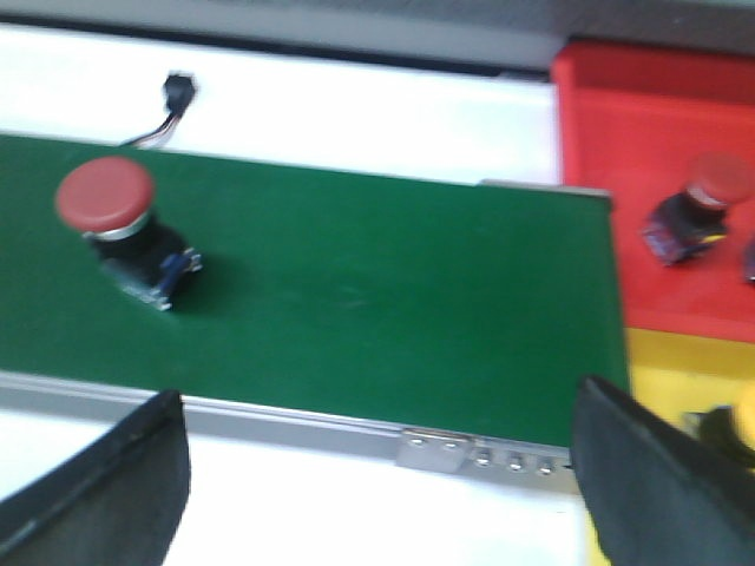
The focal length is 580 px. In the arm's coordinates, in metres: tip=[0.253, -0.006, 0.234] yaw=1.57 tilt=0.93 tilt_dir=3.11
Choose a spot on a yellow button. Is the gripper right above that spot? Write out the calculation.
Yellow button: pixel (743, 413)
Where the gripper would land: (377, 545)
Offset right in the image ≈ 0.170 m
Offset up in the image ≈ 0.053 m
Image right, in the arm's axes = (cos(yaw), sin(yaw)) = (cos(1.57), sin(1.57)) = (0.001, 1.000)
Image up, in the arm's axes = (-sin(yaw), cos(yaw)) = (-1.000, 0.001)
Move = offset right * image right + offset up * image up = 0.170 * (0.001, 1.000) + 0.053 * (-1.000, 0.001) = (-0.053, 0.170) m
Goal = tip + move = (0.253, -0.006) + (-0.053, 0.170) = (0.200, 0.164) m
Length of the move = sqrt((-0.053)^2 + 0.170^2) = 0.178 m
Lined up (within 0.02 m)? 0.178 >= 0.02, so no
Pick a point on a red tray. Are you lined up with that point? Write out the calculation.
Red tray: pixel (641, 109)
Where the gripper would land: (377, 545)
Offset right in the image ≈ 0.219 m
Offset up in the image ≈ 0.328 m
Image right, in the arm's axes = (cos(yaw), sin(yaw)) = (cos(1.57), sin(1.57)) = (0.001, 1.000)
Image up, in the arm's axes = (-sin(yaw), cos(yaw)) = (-1.000, 0.001)
Move = offset right * image right + offset up * image up = 0.219 * (0.001, 1.000) + 0.328 * (-1.000, 0.001) = (-0.328, 0.219) m
Goal = tip + move = (0.253, -0.006) + (-0.328, 0.219) = (-0.075, 0.213) m
Length of the move = sqrt((-0.328)^2 + 0.219^2) = 0.394 m
Lined up (within 0.02 m)? 0.394 >= 0.02, so no
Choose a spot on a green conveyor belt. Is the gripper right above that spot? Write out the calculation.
Green conveyor belt: pixel (439, 305)
Where the gripper would land: (377, 545)
Offset right in the image ≈ 0.034 m
Offset up in the image ≈ 0.113 m
Image right, in the arm's axes = (cos(yaw), sin(yaw)) = (cos(1.57), sin(1.57)) = (0.001, 1.000)
Image up, in the arm's axes = (-sin(yaw), cos(yaw)) = (-1.000, 0.001)
Move = offset right * image right + offset up * image up = 0.034 * (0.001, 1.000) + 0.113 * (-1.000, 0.001) = (-0.113, 0.034) m
Goal = tip + move = (0.253, -0.006) + (-0.113, 0.034) = (0.140, 0.028) m
Length of the move = sqrt((-0.113)^2 + 0.034^2) = 0.118 m
Lined up (within 0.02 m)? 0.118 >= 0.02, so no
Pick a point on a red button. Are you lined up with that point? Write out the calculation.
Red button: pixel (106, 193)
Where the gripper would land: (377, 545)
Offset right in the image ≈ -0.112 m
Offset up in the image ≈ 0.125 m
Image right, in the arm's axes = (cos(yaw), sin(yaw)) = (cos(1.57), sin(1.57)) = (0.001, 1.000)
Image up, in the arm's axes = (-sin(yaw), cos(yaw)) = (-1.000, 0.001)
Move = offset right * image right + offset up * image up = -0.112 * (0.001, 1.000) + 0.125 * (-1.000, 0.001) = (-0.125, -0.112) m
Goal = tip + move = (0.253, -0.006) + (-0.125, -0.112) = (0.128, -0.118) m
Length of the move = sqrt((-0.125)^2 + (-0.112)^2) = 0.168 m
Lined up (within 0.02 m)? 0.168 >= 0.02, so no
